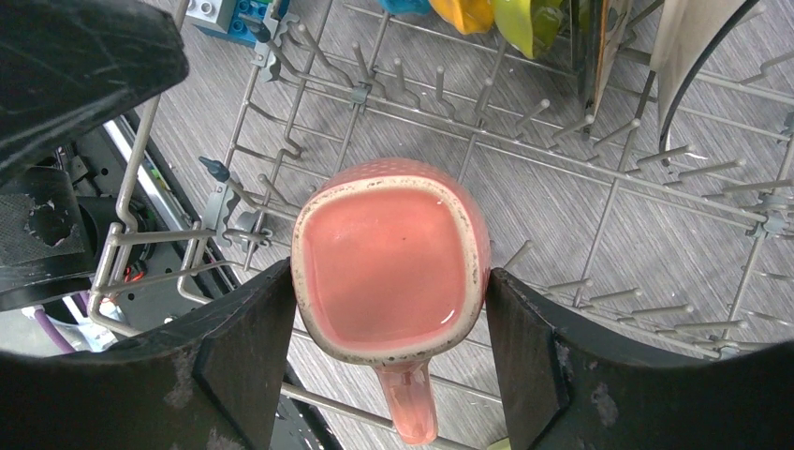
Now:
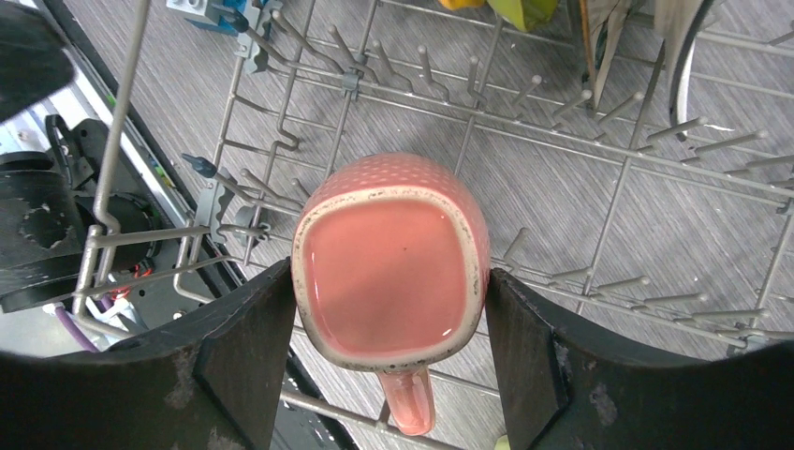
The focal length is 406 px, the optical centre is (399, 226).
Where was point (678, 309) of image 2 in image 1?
[658, 322]
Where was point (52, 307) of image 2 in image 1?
[32, 309]
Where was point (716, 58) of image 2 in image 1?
[693, 93]
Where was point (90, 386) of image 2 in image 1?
on the gripper
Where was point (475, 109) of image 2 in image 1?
[477, 127]
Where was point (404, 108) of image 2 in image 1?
[408, 123]
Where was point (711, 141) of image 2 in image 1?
[689, 167]
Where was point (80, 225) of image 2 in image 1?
[81, 224]
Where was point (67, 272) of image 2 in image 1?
[69, 271]
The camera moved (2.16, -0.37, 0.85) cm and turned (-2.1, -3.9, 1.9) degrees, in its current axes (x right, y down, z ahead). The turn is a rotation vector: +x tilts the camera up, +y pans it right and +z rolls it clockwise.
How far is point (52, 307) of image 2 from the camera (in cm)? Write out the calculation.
In image 1: (32, 309)
Lens distortion: small
Without the rotation = (32, 309) rotated by (2.1, 3.9, -1.9) degrees = (84, 300)
Shift in x = 84 − 52 = 32 px
Pixels from centre = 84 − 399 = -315 px
Depth = (focal length × move right − pixels from centre × move ahead) / shift = (406 × 2.16 − (-315) × 0.85) / 32 = (876.96 − (-267.75)) / 32 = 1144.71 / 32 = 35.8 cm
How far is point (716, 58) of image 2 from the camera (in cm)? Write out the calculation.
In image 1: (693, 93)
Lens distortion: small
Without the rotation = (693, 93) rotated by (2.1, 3.9, -1.9) degrees = (737, 58)
Shift in x = 737 − 716 = 21 px
Pixels from centre = 737 − 399 = 338 px
Depth = (focal length × move right − pixels from centre × move ahead) / shift = (406 × 2.16 − 338 × 0.85) / 21 = (876.96 − 287.3) / 21 = 589.66 / 21 = 28.1 cm
